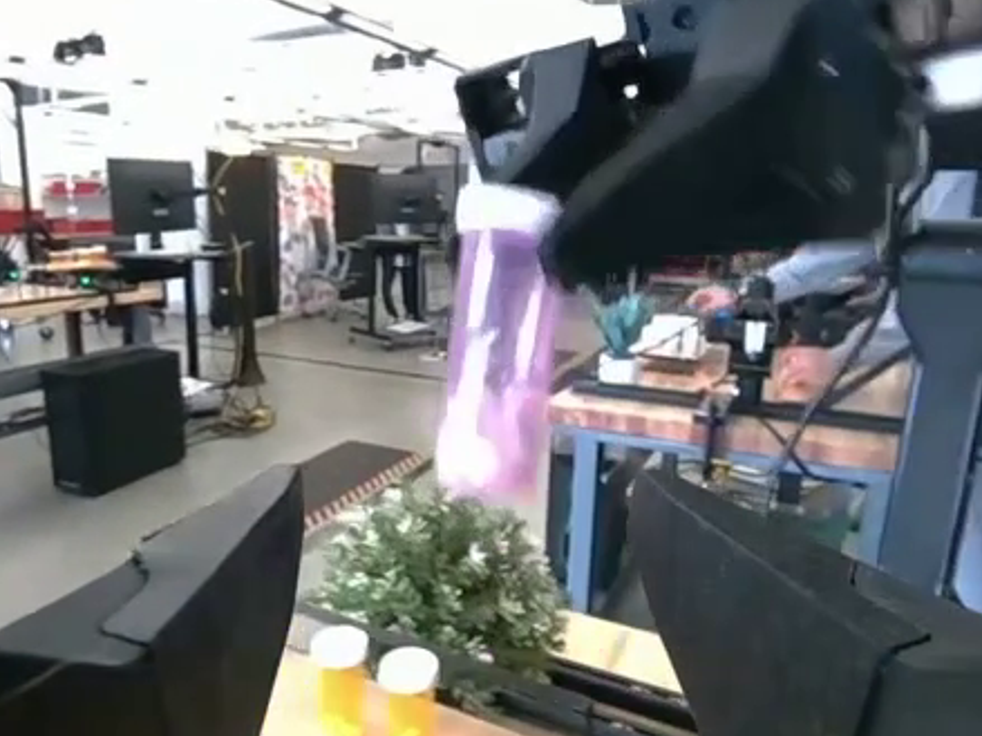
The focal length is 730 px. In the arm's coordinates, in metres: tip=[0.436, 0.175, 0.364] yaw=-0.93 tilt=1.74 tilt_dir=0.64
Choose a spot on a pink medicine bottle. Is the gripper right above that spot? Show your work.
Pink medicine bottle: pixel (493, 341)
Where the gripper would land: (483, 503)
Gap right in the image ≈ 0.002 m
Gap up in the image ≈ 0.002 m
Image right, in the arm's axes = (cos(yaw), sin(yaw)) = (cos(-0.93), sin(-0.93)) = (0.598, -0.802)
Image up, in the arm's axes = (-sin(yaw), cos(yaw)) = (0.802, 0.598)
Move = gap right * image right + gap up * image up = 0.002 * (0.598, -0.802) + 0.002 * (0.802, 0.598) = (0.003, 0.000) m
New position = tip + move = (0.436, 0.175) + (0.003, 0.000) = (0.439, 0.175) m
Distance to move = sqrt(0.003^2 + 0.000^2) = 0.003 m
Lined up (within 0.02 m)? 0.003 < 0.02, so yes
